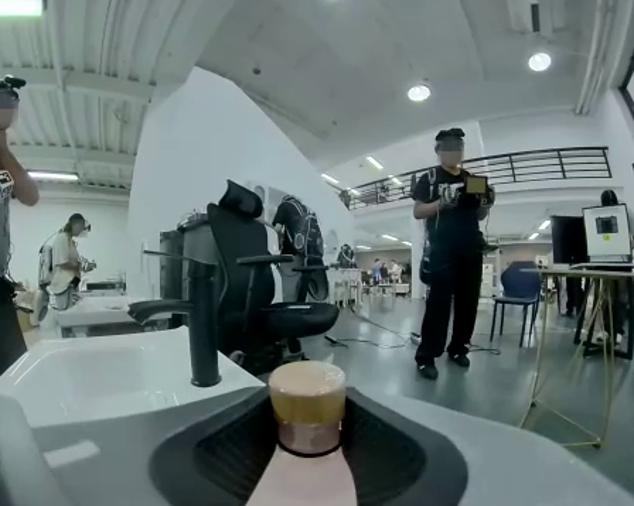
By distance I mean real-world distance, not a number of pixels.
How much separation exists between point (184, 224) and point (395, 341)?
2042mm

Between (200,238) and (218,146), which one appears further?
(218,146)

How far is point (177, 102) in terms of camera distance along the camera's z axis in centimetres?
146.0

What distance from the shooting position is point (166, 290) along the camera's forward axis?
4.701ft

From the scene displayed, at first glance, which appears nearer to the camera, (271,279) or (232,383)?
(232,383)

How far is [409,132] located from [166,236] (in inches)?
274.28

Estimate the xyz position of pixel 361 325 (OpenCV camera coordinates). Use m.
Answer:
(0.566, 0.904, 2.536)

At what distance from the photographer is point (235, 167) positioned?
8.603ft

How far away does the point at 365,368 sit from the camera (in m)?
1.31

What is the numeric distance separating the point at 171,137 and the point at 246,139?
154.5 cm

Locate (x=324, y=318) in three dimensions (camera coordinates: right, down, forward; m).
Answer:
(0.036, 0.297, 0.933)

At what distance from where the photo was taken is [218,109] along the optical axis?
2466mm

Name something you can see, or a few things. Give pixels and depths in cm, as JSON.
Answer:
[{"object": "person", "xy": [452, 248], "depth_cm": 125.8}]

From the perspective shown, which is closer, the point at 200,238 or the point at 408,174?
the point at 200,238

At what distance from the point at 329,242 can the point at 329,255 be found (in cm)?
26.3

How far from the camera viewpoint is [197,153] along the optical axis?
2.15m

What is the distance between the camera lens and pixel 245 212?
4.251ft

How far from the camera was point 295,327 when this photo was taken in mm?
845
